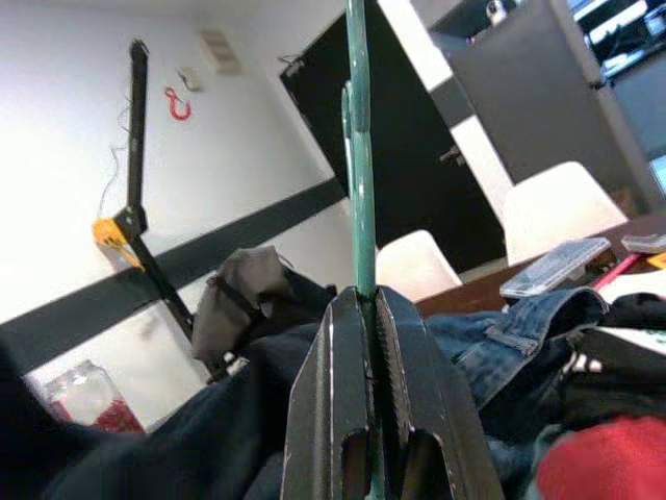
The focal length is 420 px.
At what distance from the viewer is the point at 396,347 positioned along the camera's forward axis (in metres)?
0.080

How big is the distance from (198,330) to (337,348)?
1040 mm

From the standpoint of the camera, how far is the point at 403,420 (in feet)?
0.223

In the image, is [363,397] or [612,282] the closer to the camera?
[363,397]

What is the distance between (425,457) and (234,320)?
40.31 inches

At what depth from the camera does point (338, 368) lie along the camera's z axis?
0.075 m

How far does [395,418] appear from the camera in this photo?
0.231 feet

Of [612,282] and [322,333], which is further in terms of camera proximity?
[612,282]

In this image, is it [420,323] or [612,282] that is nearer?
[420,323]

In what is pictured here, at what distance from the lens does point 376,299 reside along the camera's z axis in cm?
10.0

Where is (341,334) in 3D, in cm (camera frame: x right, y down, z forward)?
(0.2, 1.8, 8.4)

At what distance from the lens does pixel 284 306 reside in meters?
1.045

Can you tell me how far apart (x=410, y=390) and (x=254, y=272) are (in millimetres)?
984

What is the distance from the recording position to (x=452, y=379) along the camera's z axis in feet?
0.246

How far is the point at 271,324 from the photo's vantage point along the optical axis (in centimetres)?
104.0

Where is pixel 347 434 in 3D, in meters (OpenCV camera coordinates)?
(0.003, 0.029, 0.064)
